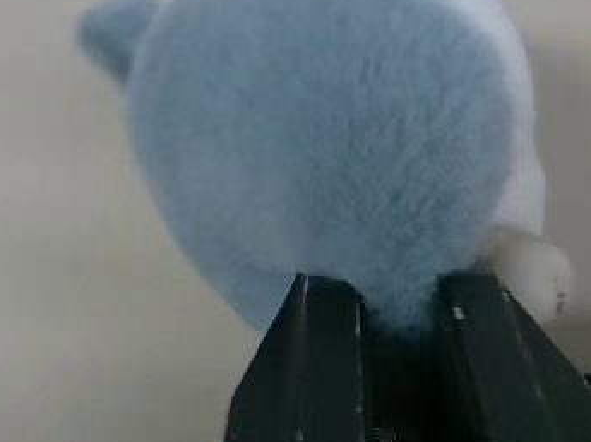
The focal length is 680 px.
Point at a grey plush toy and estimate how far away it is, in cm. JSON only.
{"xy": [336, 110], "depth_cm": 8.0}
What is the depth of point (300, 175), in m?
0.082
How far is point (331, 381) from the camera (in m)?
0.067
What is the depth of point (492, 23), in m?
0.084
